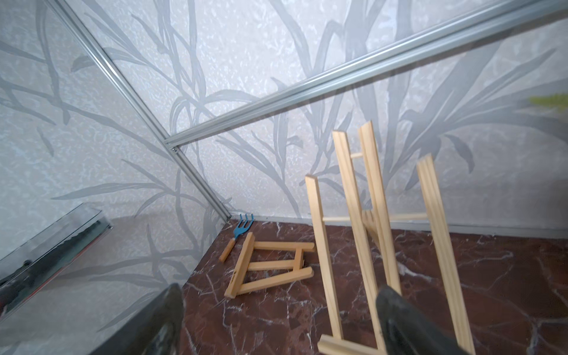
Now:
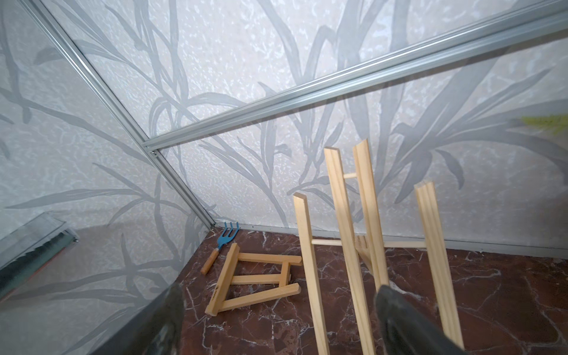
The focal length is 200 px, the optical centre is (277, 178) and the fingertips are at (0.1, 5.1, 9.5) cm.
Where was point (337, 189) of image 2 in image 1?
[345, 169]
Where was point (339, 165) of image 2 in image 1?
[346, 146]
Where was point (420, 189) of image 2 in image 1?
[420, 163]
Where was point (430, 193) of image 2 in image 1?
[427, 166]
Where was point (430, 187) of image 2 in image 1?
[429, 161]
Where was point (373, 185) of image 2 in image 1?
[378, 164]
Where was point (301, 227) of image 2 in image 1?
[313, 207]
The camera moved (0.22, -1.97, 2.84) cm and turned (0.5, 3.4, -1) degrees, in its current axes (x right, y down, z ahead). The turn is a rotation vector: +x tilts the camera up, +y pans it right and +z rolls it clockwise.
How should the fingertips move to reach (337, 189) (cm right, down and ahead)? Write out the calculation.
Same point in image 1: (345, 169)
Lens distortion: small
With the camera's turn undone = (345, 169) rotated by (-0.5, -3.4, 1) degrees = (332, 172)
Disparity in y = 172 - 189 = -17 px
Pixels from centre = 172 - 178 = -6 px
Depth = (focal length * move down - pixels from centre * move ahead) / disparity = (200 * (-1.97) - (-6) * 2.84) / (-17) = (-394 - (-17.04)) / (-17) = -376.96 / (-17) = 22.2 cm
Right of the camera = (x - centre x) * depth / focal length = (337 - 277) * 22.2 / 200 = 6.7 cm
Down from the camera = (y - centre y) * depth / focal length = (189 - 178) * 22.2 / 200 = 1.2 cm
From the fingertips = (right, down, depth) - fingertips = (6.7, 1.2, 22.2) - (0.1, 5.1, 9.5) = (6.6, -3.9, 12.7) cm
Would closing now pinch that exact spot? no
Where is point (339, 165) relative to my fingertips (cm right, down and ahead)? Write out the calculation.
Same point in image 1: (346, 146)
Lens distortion: small, but non-square pixels can throw off triangulation
Depth: about 21.5 cm
Right of the camera = (x - centre x) * depth / focal length = (339 - 277) * 21.5 / 200 = 6.7 cm
Down from the camera = (y - centre y) * depth / focal length = (165 - 178) * 21.5 / 200 = -1.4 cm
From the fingertips = (right, down, depth) - fingertips = (6.7, -1.4, 21.5) - (0.1, 5.1, 9.5) = (6.6, -6.5, 12.0) cm
Would closing now pinch that exact spot? no
